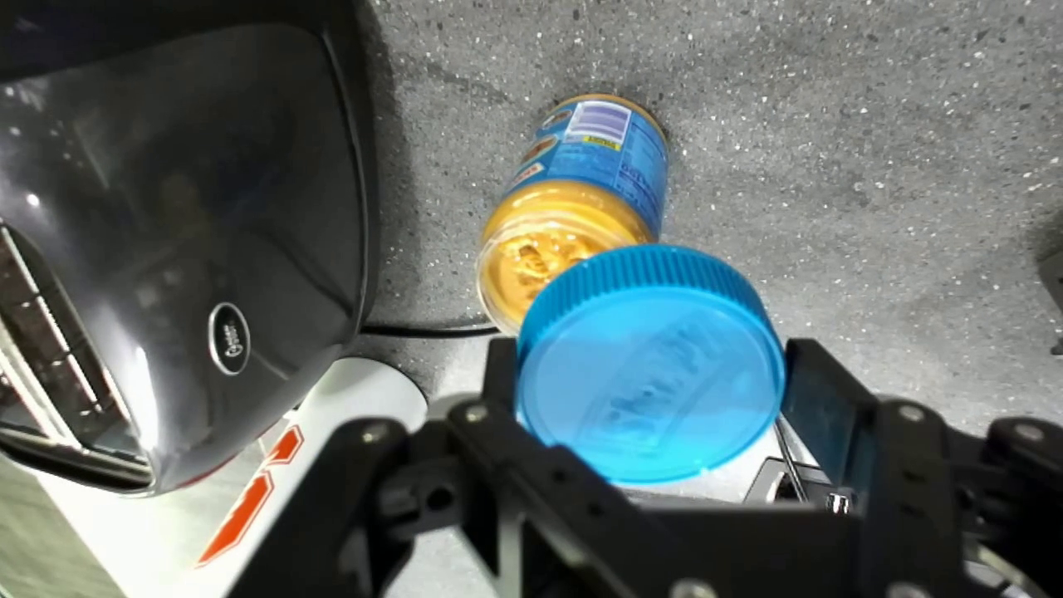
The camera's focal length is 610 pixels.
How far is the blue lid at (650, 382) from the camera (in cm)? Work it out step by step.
True span ≈ 6.8 cm
Endpoints: (650, 244), (650, 484)
Span in the image = 484 − 244 = 240 px
Depth = focal length × true span ÷ span in the image = 610 × 6.8 ÷ 240 = 17.3 cm
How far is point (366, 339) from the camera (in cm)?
45.0
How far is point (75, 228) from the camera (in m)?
0.195
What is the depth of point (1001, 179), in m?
0.294
